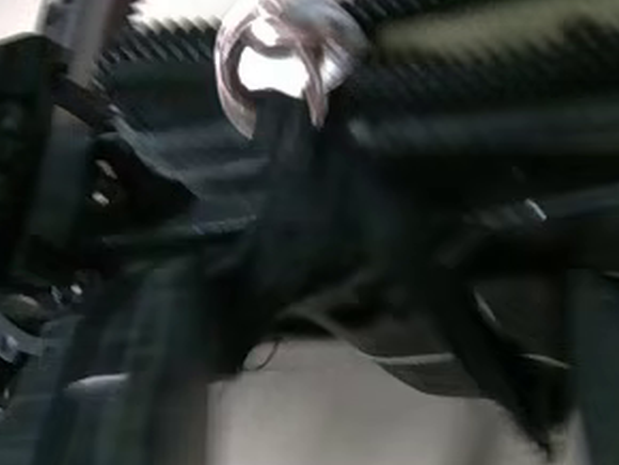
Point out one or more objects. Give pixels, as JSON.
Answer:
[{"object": "metal zipper ring", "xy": [284, 52]}]

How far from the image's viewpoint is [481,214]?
0.304 feet

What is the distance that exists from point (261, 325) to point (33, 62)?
0.052 m

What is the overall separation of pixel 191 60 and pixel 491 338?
0.166 feet

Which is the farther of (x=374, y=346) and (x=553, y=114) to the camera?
(x=374, y=346)

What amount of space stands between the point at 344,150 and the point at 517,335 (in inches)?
1.43

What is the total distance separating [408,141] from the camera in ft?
0.283

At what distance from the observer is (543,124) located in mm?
81

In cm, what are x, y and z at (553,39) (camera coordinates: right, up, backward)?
(2.2, 1.8, -7.7)

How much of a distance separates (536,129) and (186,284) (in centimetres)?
4.1

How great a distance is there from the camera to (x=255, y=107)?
89 mm

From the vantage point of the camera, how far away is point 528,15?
77 mm

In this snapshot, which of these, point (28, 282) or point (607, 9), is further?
point (28, 282)

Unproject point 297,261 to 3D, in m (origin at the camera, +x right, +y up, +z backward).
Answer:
(-0.001, -0.003, -0.094)

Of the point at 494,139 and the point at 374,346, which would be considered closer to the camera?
the point at 494,139

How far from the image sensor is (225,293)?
0.102 meters

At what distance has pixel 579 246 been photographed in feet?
0.304

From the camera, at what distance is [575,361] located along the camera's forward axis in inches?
3.64
